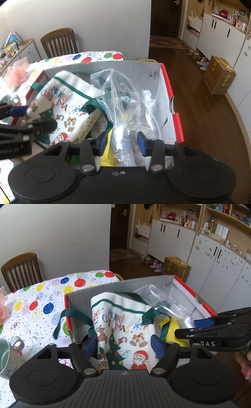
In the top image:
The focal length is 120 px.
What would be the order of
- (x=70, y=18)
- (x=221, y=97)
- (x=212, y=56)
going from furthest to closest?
(x=221, y=97) > (x=212, y=56) > (x=70, y=18)

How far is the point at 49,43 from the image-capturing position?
936 millimetres

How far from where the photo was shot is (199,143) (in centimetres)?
88.6

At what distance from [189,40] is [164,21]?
0.70m

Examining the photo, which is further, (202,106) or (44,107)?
(202,106)

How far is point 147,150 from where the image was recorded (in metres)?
0.09

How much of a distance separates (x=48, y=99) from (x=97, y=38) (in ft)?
3.49

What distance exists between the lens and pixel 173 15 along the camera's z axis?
6.005 feet

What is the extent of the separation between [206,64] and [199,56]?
249 millimetres

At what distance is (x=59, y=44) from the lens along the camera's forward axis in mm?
978

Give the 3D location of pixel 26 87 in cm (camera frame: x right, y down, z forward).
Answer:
(-40.6, -8.1, 36.1)

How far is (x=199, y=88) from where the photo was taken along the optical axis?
131.5cm

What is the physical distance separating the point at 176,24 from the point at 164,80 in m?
2.86

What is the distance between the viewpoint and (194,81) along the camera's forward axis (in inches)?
55.00

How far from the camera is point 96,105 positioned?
6.75 inches

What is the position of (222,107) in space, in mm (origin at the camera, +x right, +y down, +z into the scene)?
(1280, 5, 1096)

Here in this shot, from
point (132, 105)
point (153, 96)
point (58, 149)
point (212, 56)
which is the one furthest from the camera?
point (212, 56)

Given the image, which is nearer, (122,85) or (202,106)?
(122,85)

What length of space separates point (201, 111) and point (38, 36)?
2.00 m

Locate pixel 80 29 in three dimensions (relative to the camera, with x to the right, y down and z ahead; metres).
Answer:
(-0.417, -0.755, 0.900)

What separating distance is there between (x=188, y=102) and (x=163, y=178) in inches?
53.25

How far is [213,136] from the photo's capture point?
902 mm

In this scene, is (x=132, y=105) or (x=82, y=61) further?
(x=82, y=61)
